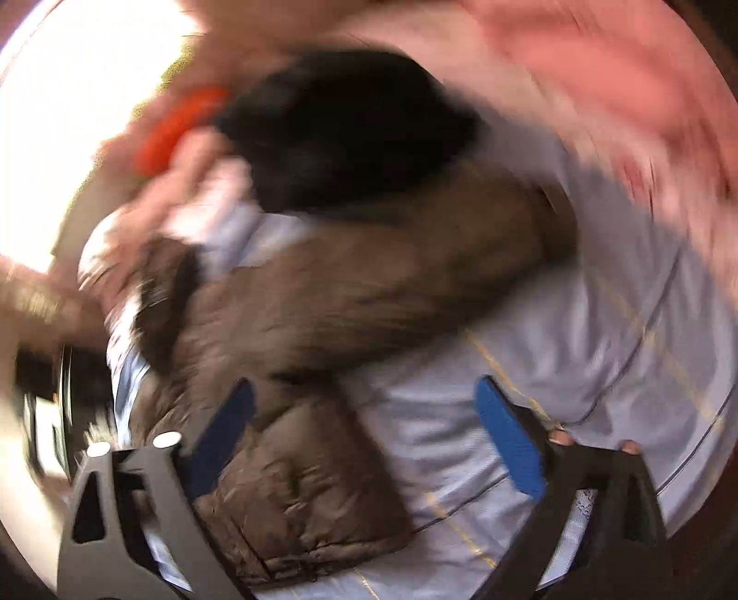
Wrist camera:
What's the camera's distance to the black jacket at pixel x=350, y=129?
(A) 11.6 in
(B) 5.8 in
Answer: (A)
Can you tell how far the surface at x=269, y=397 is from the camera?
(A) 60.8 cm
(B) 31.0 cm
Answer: (B)
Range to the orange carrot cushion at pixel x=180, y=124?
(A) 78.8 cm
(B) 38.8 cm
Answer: (A)
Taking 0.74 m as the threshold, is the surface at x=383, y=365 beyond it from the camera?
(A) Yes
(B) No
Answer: (B)
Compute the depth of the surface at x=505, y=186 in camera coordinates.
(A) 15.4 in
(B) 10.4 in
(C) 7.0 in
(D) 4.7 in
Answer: (B)
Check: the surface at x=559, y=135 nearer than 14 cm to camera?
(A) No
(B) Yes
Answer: (A)
